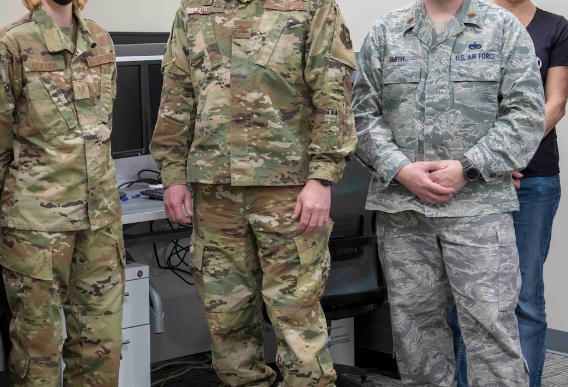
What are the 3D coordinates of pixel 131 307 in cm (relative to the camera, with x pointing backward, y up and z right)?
(-288, -34, -45)

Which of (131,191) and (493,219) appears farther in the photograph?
(131,191)

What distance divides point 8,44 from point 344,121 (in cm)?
84

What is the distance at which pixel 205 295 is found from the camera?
2.56 metres

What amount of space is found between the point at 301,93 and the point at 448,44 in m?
0.39

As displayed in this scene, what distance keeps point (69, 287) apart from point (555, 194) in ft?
4.68

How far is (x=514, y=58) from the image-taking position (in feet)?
8.10

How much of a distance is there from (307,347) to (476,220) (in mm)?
539

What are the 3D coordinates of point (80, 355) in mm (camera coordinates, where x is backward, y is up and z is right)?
(-2437, -407, -514)

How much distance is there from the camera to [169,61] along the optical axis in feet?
8.37

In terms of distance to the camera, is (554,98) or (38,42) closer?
(38,42)

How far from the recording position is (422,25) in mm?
2522

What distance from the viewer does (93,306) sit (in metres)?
2.41

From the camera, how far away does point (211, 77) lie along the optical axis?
8.13 feet

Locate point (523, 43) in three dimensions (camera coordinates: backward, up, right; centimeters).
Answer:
(-248, 38, 61)

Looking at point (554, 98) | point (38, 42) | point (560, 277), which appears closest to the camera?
point (38, 42)

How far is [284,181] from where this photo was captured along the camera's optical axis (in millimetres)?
2439

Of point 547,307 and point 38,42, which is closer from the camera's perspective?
point 38,42

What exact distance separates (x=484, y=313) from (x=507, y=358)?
0.14 metres

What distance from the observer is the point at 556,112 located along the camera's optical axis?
2.82 metres

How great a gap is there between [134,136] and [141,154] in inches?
3.9

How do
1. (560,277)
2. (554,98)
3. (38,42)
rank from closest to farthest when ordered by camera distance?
(38,42), (554,98), (560,277)

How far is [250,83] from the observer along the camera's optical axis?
243cm
